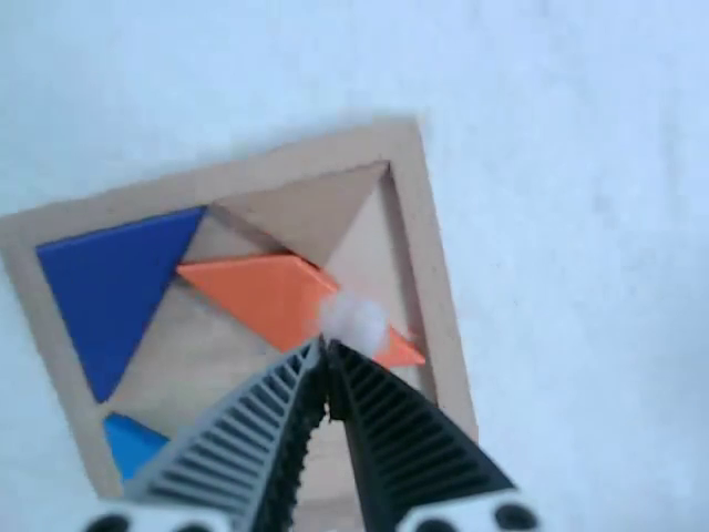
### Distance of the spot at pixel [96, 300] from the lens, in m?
0.144

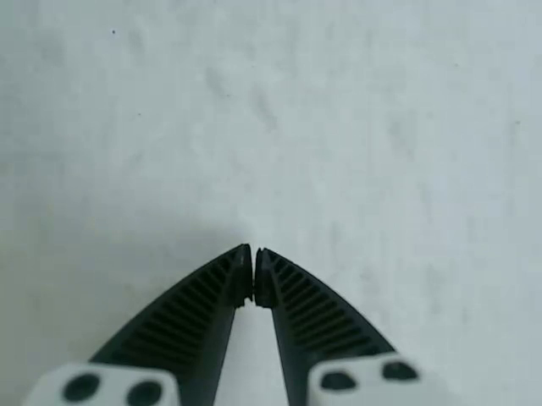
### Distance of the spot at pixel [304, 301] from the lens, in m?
0.097

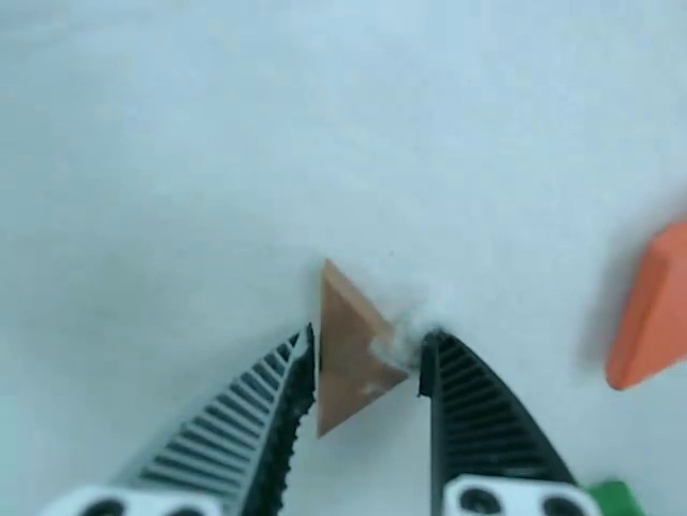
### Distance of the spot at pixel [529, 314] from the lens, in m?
0.116

